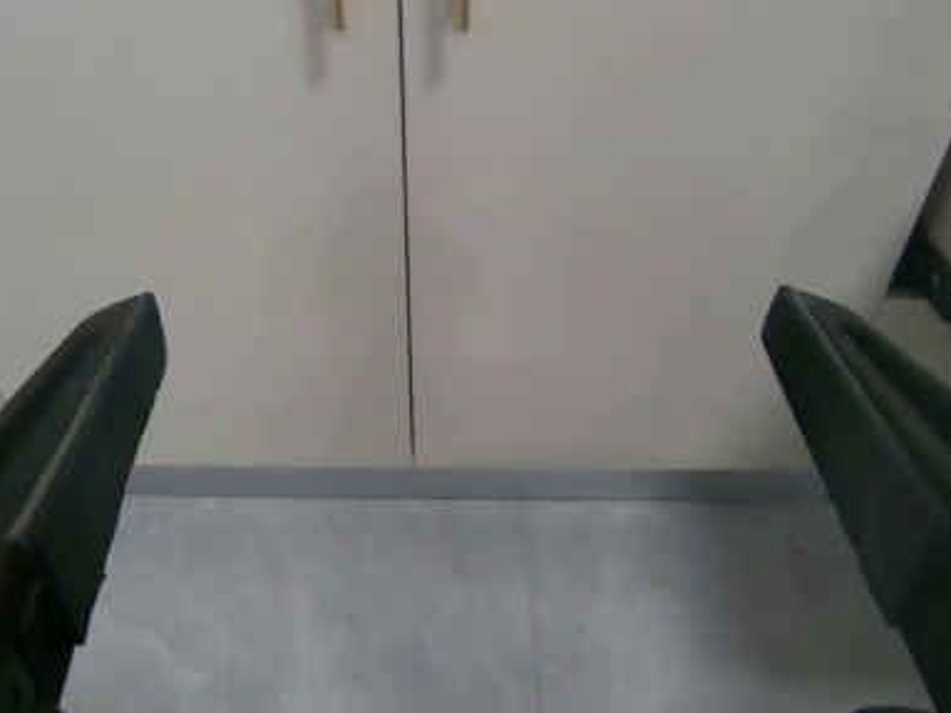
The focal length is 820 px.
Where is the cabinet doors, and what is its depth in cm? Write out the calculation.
Location: (413, 147)
Edges: (408, 183), (929, 183)
Size in pixels = 929 - 408 = 521 px
True size ≈ 40.5 cm
Distance = focal length * true size / size in pixels = 820 * 40.5 / 521 = 63.7 cm
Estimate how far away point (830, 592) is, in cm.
87.5
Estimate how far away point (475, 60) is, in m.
0.578
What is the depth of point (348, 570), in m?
0.911
